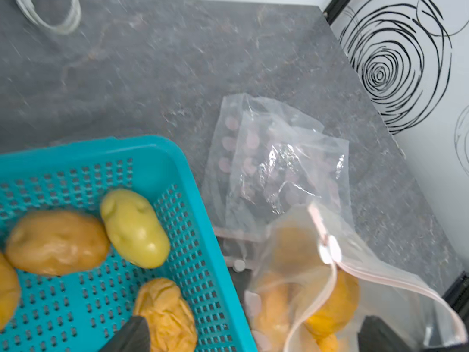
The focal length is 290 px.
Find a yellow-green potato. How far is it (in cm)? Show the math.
Position in the image: (138, 237)
Edges: (113, 190), (153, 268)
Apparent size = sqrt((153 - 113)^2 + (268 - 190)^2) = 88 px
Real size: about 9.2 cm
Depth = focal length * real size / apparent size = 290 * 9.2 / 88 = 30.3 cm
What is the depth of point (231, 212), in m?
0.44
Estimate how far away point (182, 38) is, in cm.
53.3
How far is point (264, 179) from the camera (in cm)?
48.4
